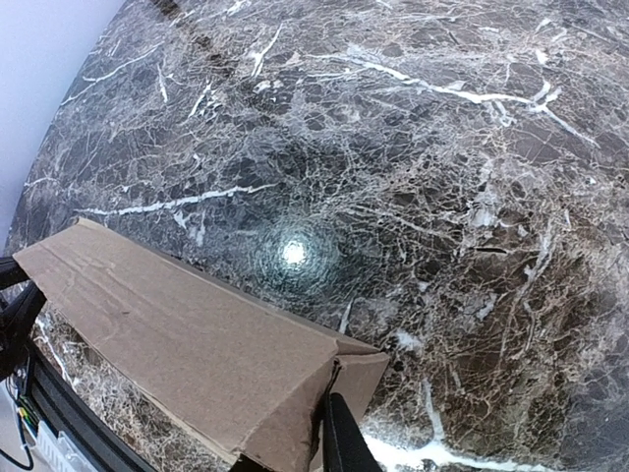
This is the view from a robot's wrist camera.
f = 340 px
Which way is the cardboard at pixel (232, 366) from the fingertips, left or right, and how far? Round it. left by 2 cm
